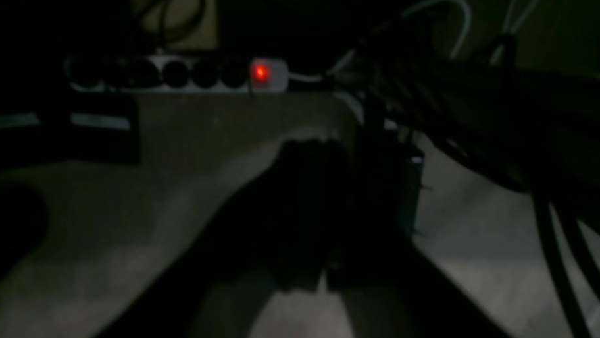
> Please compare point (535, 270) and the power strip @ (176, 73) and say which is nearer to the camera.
the power strip @ (176, 73)
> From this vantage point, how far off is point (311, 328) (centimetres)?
approx. 79.0cm
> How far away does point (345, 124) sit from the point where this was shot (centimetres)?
approx. 69.3cm
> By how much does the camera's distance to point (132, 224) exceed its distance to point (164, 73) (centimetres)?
approx. 20.0cm
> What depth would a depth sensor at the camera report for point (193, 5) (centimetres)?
approx. 60.1cm
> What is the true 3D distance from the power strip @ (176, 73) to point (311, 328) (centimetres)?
approx. 59.8cm
